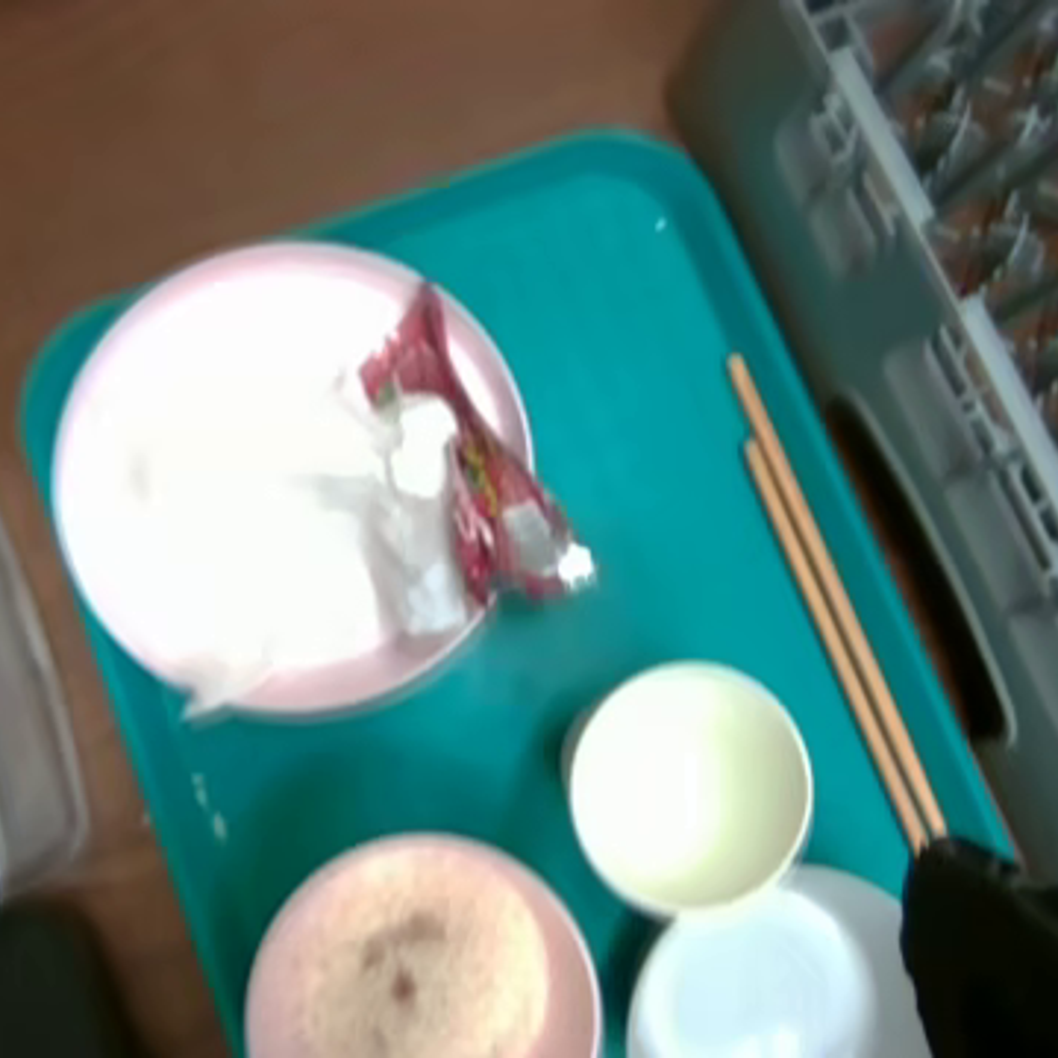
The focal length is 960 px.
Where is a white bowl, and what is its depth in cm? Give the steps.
Position in the image: (689, 762)
Opposite edges: (661, 669), (720, 905)
Size in the image = √((720 - 661)² + (905 - 669)²) = 243 px
True size ≈ 7.6 cm
Distance from the camera = focal length · true size / size in the image = 960 · 7.6 / 243 = 30.0 cm
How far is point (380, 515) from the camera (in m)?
0.389
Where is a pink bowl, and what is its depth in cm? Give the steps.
Position in the image: (421, 909)
Opposite edges: (260, 946), (586, 946)
Size in the image = 586 - 260 = 326 px
True size ≈ 11.3 cm
Distance from the camera = focal length · true size / size in the image = 960 · 11.3 / 326 = 33.3 cm
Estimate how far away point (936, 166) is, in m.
0.407
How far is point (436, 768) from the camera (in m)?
0.382
